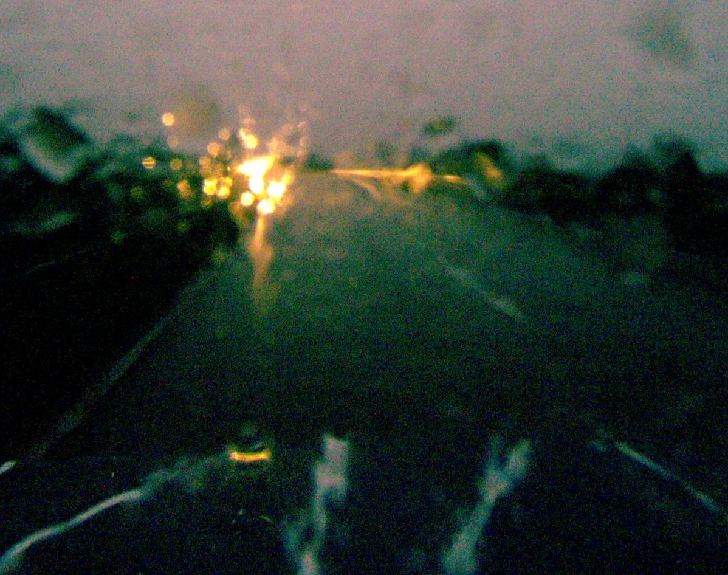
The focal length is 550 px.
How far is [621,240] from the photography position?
423 inches

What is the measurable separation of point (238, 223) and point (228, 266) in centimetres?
645

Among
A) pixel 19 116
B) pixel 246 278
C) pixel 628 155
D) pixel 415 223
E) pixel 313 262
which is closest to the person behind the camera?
pixel 246 278

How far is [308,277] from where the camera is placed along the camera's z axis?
748 cm

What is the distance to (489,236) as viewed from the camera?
11.2m

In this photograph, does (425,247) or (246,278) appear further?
(425,247)

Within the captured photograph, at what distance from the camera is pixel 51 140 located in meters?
49.3

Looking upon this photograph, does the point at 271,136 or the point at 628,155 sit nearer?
the point at 271,136

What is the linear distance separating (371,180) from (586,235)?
91.4 ft

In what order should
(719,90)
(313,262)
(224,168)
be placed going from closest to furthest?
1. (719,90)
2. (313,262)
3. (224,168)

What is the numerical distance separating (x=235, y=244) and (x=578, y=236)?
22.2 ft

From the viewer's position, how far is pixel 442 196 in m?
21.7

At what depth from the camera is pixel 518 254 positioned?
9185 millimetres

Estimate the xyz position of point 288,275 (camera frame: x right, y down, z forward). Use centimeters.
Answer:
(-110, -19, 811)

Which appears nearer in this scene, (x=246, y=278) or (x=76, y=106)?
(x=246, y=278)

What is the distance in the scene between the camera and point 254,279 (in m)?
7.91

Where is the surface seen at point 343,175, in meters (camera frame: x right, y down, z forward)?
(-1.82, -9.55, 47.32)

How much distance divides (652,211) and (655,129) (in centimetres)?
828

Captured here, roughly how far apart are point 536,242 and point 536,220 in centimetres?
335

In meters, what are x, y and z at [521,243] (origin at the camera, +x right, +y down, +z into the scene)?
(2.86, -0.82, 10.30)

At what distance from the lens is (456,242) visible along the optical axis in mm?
10515

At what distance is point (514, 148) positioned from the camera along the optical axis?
68127 mm

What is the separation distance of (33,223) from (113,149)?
1423 inches
